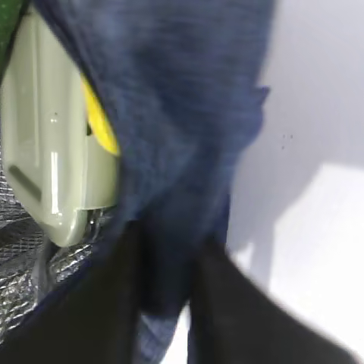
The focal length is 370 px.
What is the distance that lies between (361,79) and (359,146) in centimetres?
2.2

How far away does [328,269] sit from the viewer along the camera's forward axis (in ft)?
0.467

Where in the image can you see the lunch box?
(51, 152)

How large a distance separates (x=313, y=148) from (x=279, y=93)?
24 millimetres

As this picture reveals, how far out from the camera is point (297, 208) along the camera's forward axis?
0.148m

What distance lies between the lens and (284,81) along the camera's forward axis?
0.140 metres

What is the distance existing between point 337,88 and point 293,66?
0.018 m

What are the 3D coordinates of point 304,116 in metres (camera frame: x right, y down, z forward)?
(0.044, -0.024, 0.137)

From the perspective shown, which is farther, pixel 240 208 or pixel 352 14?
pixel 240 208

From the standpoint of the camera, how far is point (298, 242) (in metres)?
0.150

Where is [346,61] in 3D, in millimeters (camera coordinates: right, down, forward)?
(53, -39, 122)

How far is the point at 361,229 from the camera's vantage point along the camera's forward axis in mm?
130

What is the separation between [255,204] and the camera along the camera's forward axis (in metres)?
0.162

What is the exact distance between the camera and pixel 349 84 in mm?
123

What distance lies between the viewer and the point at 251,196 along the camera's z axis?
0.162m
